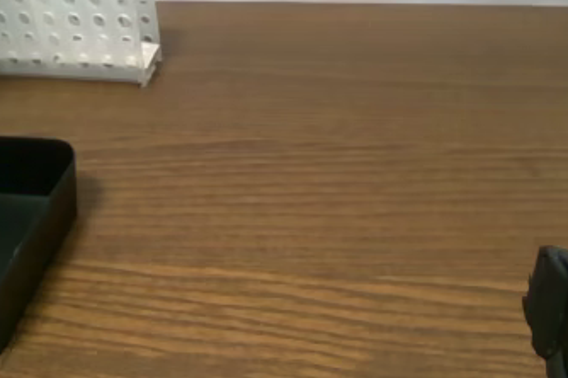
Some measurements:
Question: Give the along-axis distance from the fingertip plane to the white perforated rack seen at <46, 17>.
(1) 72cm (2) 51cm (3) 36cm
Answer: (3)

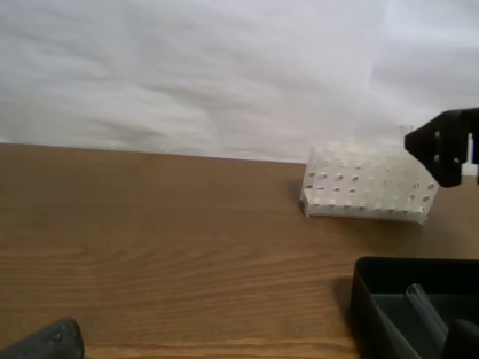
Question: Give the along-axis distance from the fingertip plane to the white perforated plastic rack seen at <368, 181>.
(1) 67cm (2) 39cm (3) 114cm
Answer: (2)

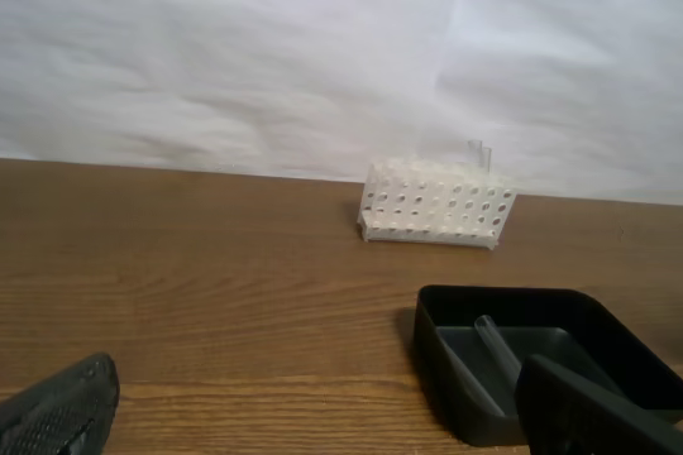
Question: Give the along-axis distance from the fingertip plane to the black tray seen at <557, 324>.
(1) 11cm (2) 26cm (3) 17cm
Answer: (2)

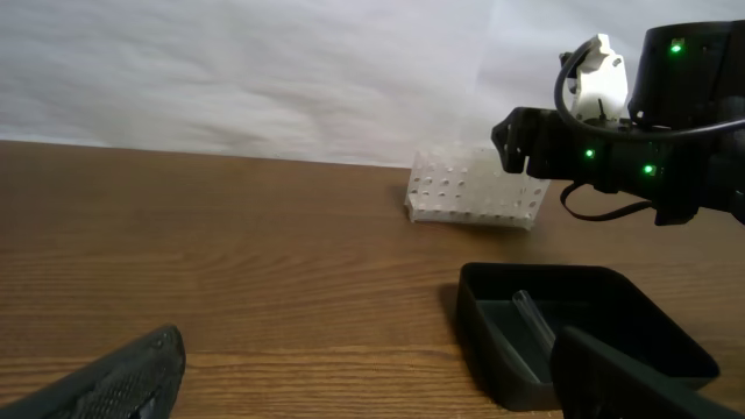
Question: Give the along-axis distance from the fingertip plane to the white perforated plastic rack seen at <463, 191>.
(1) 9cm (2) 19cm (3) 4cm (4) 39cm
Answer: (4)

